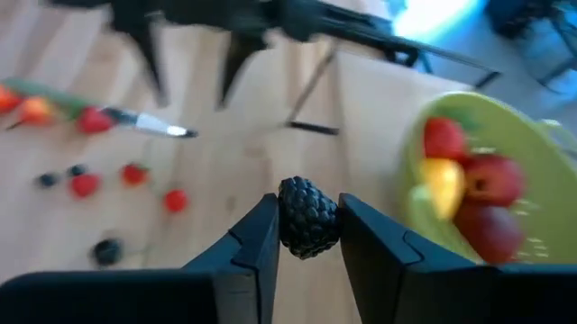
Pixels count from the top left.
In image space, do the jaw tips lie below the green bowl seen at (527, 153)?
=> yes
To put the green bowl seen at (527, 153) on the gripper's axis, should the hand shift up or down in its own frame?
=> down
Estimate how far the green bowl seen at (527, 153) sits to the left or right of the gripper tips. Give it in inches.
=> 7.3 right
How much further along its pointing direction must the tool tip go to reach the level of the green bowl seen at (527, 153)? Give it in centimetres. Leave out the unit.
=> 12.8
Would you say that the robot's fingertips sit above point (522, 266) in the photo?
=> yes
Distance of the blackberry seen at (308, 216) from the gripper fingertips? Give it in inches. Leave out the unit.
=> 0.5
